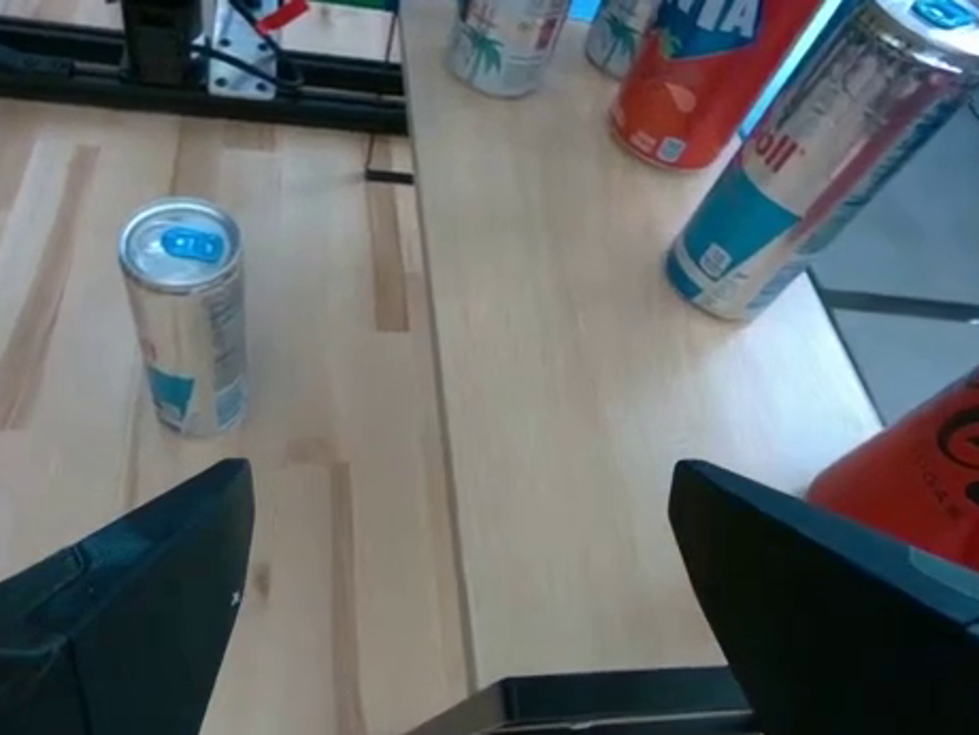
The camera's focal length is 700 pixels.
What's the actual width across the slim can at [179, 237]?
48 mm
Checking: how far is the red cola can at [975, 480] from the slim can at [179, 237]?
296 mm
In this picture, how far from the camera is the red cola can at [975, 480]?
194 mm
